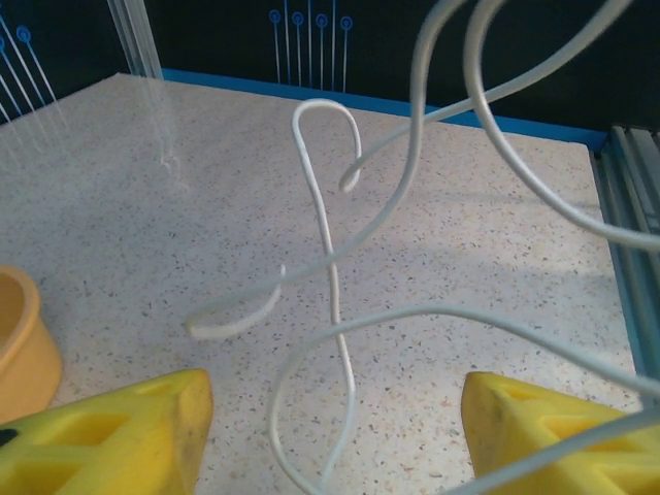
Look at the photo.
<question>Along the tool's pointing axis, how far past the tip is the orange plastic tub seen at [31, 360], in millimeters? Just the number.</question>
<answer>85</answer>
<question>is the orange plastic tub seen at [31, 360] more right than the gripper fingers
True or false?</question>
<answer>False.</answer>
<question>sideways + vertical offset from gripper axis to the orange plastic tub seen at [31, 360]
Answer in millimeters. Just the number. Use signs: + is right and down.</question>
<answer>-157, 72</answer>
